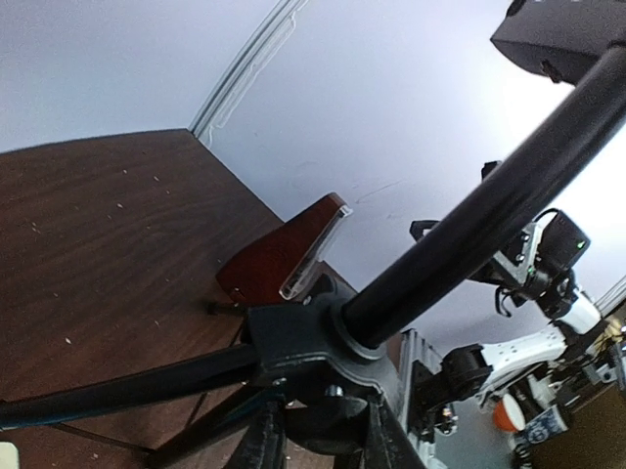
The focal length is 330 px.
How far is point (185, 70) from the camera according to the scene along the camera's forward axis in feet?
1.783

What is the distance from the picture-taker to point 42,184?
32.1 centimetres

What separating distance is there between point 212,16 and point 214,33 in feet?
0.162

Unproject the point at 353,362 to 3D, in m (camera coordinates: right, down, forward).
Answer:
(0.010, 0.038, 0.101)

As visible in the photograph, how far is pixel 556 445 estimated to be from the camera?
1.944ft

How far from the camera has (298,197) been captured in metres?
0.747

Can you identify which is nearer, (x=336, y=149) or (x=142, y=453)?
(x=142, y=453)

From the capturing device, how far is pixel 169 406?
27.7cm

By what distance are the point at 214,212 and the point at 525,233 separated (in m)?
0.480

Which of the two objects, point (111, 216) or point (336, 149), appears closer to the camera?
point (111, 216)

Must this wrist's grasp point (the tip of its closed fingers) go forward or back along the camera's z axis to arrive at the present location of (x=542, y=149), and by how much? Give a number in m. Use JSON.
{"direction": "back", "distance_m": 0.019}

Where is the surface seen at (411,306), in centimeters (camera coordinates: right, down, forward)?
(2.7, 1.9, 9.8)

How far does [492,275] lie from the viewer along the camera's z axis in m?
0.336

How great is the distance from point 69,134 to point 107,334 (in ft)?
1.126

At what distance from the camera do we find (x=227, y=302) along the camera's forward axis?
0.438 metres

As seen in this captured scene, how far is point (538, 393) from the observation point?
1.084 meters

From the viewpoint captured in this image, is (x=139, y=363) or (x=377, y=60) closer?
(x=139, y=363)

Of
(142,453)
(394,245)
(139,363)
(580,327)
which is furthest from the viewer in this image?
(394,245)

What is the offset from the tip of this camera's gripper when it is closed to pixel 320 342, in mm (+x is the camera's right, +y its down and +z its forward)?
(-2, -21, 7)

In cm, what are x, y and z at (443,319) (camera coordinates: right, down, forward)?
(29.5, 18.5, 75.2)

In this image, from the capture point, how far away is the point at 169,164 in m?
0.556

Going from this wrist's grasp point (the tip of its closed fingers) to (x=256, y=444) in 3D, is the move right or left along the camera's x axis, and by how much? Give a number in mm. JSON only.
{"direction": "left", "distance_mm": 17}

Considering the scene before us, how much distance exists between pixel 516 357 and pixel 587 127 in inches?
22.82

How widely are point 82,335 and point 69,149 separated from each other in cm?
31.2

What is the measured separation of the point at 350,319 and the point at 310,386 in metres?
0.026

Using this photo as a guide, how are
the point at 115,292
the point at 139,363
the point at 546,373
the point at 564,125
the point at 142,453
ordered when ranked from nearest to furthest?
1. the point at 564,125
2. the point at 142,453
3. the point at 139,363
4. the point at 115,292
5. the point at 546,373

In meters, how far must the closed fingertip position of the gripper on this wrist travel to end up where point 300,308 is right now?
0.035
